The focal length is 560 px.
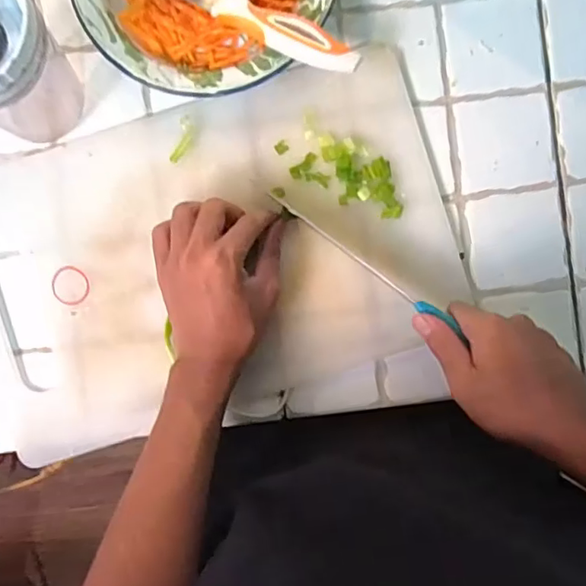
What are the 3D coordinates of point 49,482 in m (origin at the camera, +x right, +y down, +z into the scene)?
(-0.648, 0.506, 1.417)

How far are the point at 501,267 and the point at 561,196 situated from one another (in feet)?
0.25

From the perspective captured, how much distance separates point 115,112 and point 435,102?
10.57 inches

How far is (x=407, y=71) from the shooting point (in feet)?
1.57

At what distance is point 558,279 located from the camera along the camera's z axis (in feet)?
1.60

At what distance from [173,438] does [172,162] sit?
0.23 m

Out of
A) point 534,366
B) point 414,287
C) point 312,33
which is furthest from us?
point 414,287

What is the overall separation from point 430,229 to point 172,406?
25.4 centimetres

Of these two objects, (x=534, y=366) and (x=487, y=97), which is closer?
(x=534, y=366)

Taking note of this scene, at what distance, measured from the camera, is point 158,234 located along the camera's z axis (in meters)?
0.43

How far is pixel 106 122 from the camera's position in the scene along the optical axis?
464 millimetres

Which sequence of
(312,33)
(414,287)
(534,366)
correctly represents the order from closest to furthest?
(534,366) → (312,33) → (414,287)

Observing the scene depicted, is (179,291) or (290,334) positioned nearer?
(179,291)

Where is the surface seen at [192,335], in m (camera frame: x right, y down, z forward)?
(-0.076, 0.032, 0.413)

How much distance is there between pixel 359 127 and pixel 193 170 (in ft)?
0.47

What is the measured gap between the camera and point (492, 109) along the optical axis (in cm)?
48.8

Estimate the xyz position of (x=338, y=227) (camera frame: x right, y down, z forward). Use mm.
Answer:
(37, -54, 471)

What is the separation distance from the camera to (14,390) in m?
0.45

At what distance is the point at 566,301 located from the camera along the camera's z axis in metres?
0.49

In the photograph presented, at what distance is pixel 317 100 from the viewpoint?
0.47 m

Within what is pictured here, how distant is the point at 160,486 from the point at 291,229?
228mm

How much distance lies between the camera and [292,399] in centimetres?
46.9

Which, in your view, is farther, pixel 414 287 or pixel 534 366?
pixel 414 287
